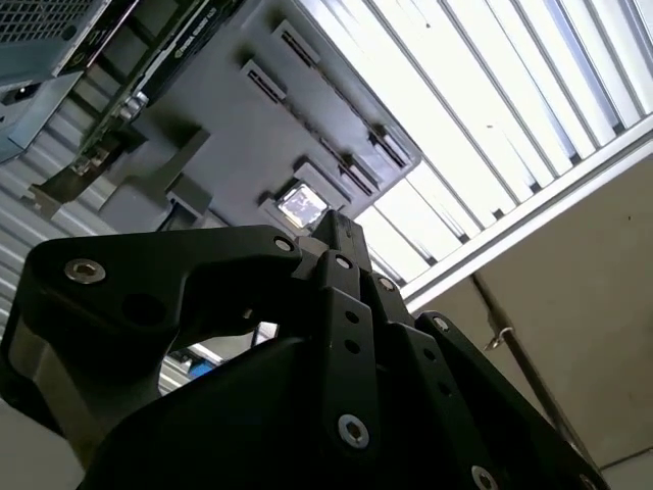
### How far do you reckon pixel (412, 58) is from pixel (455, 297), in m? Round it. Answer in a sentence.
Measured in 3D, the distance from pixel (412, 58) to pixel (455, 297) is 0.50 meters.

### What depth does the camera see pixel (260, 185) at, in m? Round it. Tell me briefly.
The distance from the camera to pixel (260, 185) is 0.36 meters.

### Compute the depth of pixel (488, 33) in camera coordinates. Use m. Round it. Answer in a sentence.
The distance from the camera to pixel (488, 33) comes out to 0.31 meters.

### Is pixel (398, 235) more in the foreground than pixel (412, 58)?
no

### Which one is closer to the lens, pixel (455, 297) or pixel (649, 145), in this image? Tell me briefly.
Depth-wise, of pixel (455, 297) and pixel (649, 145), the nearer is pixel (649, 145).

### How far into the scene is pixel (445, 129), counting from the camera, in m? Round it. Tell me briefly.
The range from the camera to pixel (445, 129) is 0.34 meters.

